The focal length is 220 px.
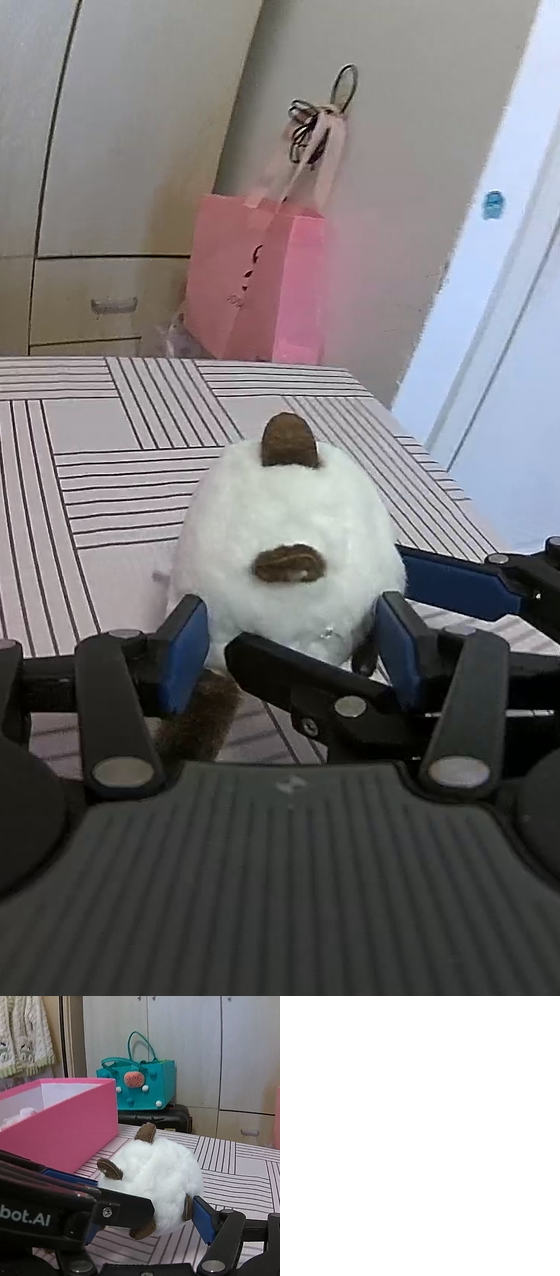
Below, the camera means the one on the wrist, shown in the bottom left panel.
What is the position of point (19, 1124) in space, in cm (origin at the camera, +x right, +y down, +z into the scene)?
(-13.0, -1.4, 21.7)

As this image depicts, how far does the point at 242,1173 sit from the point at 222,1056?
2.679ft

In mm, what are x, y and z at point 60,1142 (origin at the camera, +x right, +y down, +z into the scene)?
(-105, 7, 287)

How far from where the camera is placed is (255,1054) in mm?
910

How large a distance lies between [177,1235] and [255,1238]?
0.151 metres

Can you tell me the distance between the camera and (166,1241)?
207mm

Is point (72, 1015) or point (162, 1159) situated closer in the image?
point (162, 1159)

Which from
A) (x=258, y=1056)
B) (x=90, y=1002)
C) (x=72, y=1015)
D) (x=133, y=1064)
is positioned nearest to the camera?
(x=133, y=1064)

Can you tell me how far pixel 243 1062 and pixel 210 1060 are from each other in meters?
0.163

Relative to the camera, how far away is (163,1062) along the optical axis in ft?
2.933

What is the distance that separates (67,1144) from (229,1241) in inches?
10.60

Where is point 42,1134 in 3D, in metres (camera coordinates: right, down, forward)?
(-0.117, -0.003, 0.253)

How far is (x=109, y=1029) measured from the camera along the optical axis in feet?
3.473

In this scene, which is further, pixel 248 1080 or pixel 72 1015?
pixel 72 1015

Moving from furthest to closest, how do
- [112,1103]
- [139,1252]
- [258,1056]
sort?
[258,1056], [112,1103], [139,1252]

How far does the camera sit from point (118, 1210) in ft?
0.359

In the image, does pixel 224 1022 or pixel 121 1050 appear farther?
pixel 121 1050

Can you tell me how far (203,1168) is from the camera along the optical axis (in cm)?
33.3

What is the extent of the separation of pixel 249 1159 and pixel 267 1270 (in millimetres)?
340

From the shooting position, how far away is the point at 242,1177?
30.3 cm

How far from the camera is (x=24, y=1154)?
230mm

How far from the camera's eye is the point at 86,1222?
6.8cm

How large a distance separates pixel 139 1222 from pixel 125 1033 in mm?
1086
